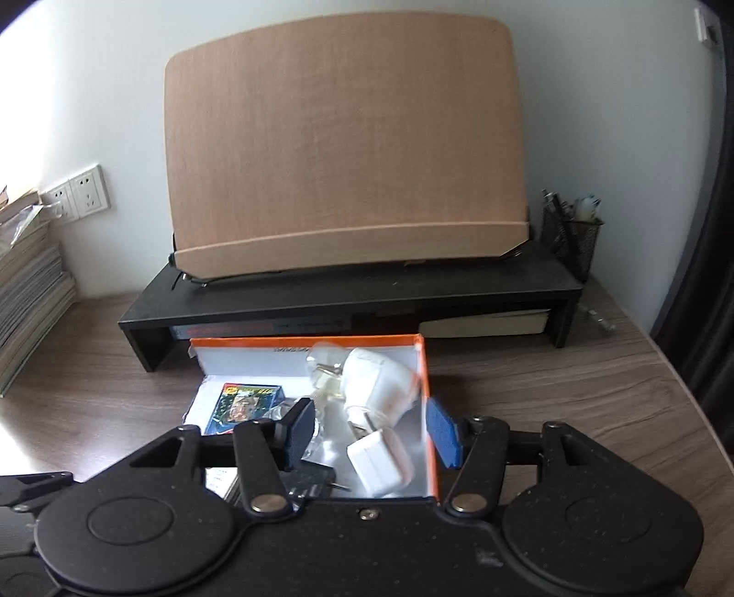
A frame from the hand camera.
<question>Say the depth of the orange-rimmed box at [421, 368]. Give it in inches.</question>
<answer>10.4 inches, roughly.</answer>
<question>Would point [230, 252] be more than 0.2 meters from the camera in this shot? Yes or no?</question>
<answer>yes</answer>
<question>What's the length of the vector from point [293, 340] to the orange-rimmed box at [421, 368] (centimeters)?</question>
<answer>About 11.7 centimeters apart.</answer>
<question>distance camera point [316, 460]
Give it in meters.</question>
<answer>0.238 meters from the camera.</answer>
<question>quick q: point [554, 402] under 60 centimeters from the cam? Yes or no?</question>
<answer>yes</answer>
